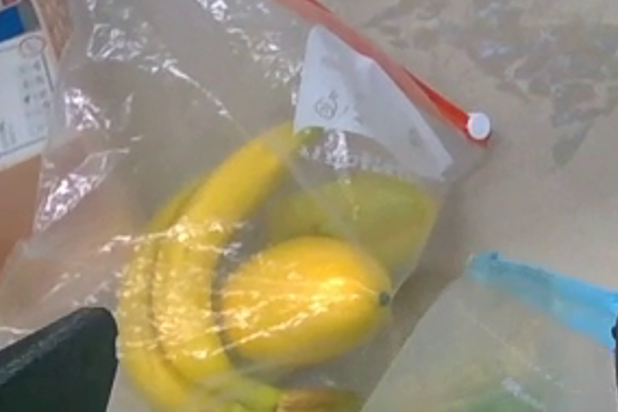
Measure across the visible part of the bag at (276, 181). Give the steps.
True span ≈ 19.1 cm
Edges: (60, 106), (430, 234)
Span in the image = sqrt((430 - 60)^2 + (234 - 106)^2) = 392 px
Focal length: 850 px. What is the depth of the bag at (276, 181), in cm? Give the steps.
Depth = focal length * true span / span in the image = 850 * 19.1 / 392 = 41.4 cm
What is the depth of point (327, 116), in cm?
39.6
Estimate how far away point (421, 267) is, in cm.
48.7
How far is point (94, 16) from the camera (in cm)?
35.4
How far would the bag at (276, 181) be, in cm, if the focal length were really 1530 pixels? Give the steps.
Depth = focal length * true span / span in the image = 1530 * 19.1 / 392 = 74.5 cm
